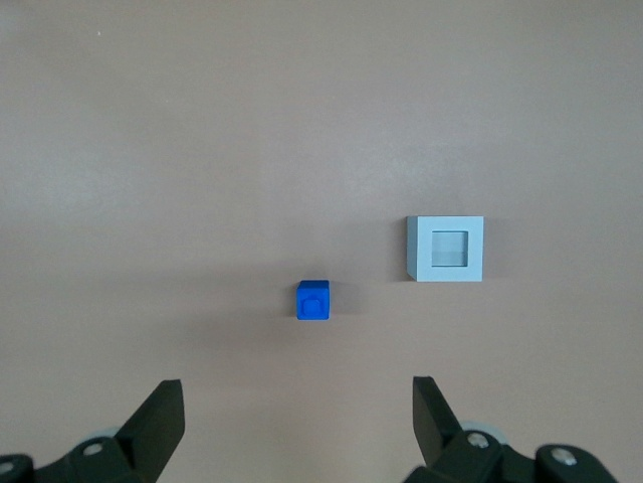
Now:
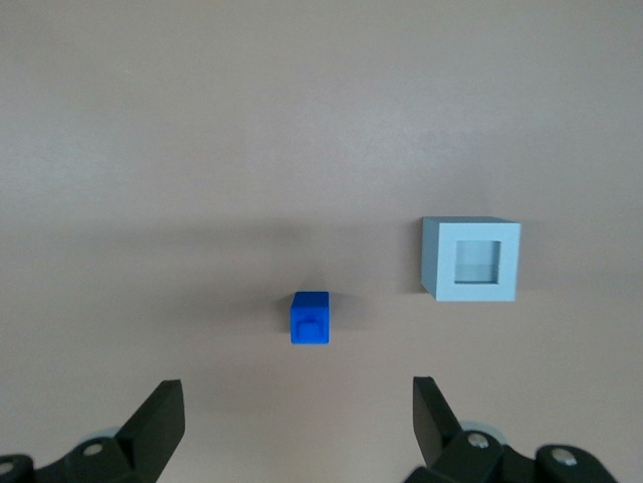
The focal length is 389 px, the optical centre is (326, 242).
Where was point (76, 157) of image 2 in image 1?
[122, 168]
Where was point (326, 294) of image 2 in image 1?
[326, 281]
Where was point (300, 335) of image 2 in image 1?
[305, 310]
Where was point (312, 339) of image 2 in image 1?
[315, 315]
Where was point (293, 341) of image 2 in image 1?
[299, 317]
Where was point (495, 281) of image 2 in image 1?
[465, 264]
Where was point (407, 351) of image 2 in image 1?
[396, 332]
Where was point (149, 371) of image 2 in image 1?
[174, 350]
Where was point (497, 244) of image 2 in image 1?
[466, 233]
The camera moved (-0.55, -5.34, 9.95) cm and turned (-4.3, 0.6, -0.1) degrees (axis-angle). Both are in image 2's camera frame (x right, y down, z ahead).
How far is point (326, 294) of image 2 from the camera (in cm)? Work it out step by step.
Match in image 1: (326, 281)
Lens distortion: small
With the camera's turn undone = (326, 281) rotated by (4.3, -0.6, 0.1) degrees = (322, 252)
Shift in y = 252 - 294 = -42 px
Pixels from centre = 252 - 242 = 10 px
Depth = (focal length * move down - pixels from centre * move ahead) / shift = (389 * (-5.34) - 10 * 9.95) / (-42) = (-2077.26 - 99.5) / (-42) = -2176.76 / (-42) = 51.8 cm
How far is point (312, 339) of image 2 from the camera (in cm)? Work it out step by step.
Match in image 1: (315, 315)
Lens distortion: small
With the camera's turn undone = (315, 315) rotated by (4.3, -0.6, 0.1) degrees = (311, 285)
Shift in y = 285 - 339 = -54 px
Pixels from centre = 285 - 242 = 43 px
Depth = (focal length * move down - pixels from centre * move ahead) / shift = (389 * (-5.34) - 43 * 9.95) / (-54) = (-2077.26 - 427.85) / (-54) = -2505.11 / (-54) = 46.4 cm
